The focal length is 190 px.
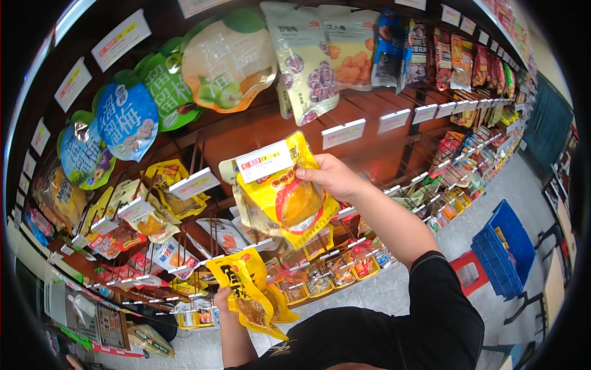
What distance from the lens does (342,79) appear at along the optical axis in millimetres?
425

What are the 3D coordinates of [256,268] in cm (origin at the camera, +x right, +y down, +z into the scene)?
(-7.6, 16.1, 36.1)

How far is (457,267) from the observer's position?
1.238 metres

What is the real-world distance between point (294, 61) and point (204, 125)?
0.276m

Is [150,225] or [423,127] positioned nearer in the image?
[150,225]

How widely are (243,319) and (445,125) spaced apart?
1.206m

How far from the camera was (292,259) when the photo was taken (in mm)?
869

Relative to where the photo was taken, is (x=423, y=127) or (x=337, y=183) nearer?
(x=337, y=183)

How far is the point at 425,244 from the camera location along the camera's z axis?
0.296 metres

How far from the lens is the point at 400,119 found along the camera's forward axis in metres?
0.327

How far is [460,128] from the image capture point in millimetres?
784

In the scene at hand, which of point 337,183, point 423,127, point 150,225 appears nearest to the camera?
point 337,183

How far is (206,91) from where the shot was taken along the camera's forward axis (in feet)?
0.802

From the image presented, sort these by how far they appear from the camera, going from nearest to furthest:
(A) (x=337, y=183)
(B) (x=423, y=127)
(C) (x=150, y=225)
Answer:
(A) (x=337, y=183) → (C) (x=150, y=225) → (B) (x=423, y=127)

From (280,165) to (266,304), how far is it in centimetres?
26.0

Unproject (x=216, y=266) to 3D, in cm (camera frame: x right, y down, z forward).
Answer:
(-17.9, 17.9, 39.1)

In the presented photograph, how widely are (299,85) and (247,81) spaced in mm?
88

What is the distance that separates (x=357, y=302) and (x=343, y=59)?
155.4cm

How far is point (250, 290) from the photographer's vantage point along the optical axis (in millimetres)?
315

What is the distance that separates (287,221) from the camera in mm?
341

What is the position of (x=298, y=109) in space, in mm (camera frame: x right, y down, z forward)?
(8, -138, 308)

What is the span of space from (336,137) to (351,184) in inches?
3.43
